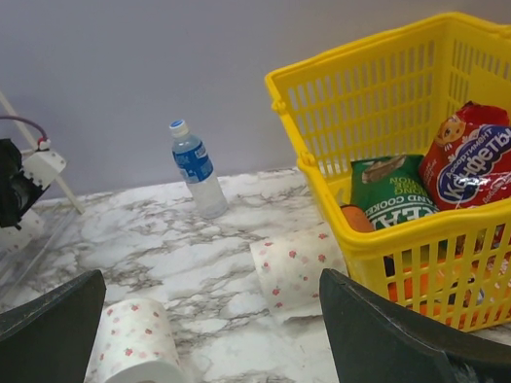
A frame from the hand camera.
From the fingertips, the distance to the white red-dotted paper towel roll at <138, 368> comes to 36.3 cm.
